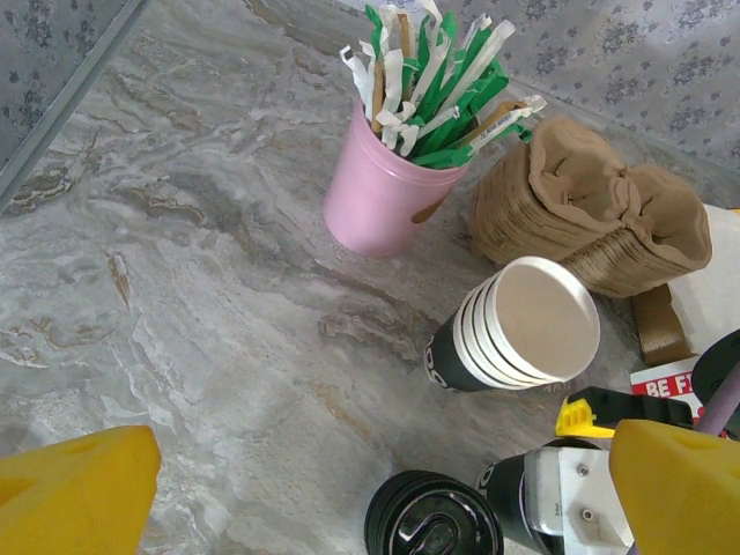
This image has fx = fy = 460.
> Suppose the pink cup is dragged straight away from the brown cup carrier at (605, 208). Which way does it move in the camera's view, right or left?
Left
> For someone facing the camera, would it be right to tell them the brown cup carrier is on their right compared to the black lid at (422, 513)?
No
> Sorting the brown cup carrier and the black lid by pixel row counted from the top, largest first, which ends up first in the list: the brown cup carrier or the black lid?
The black lid
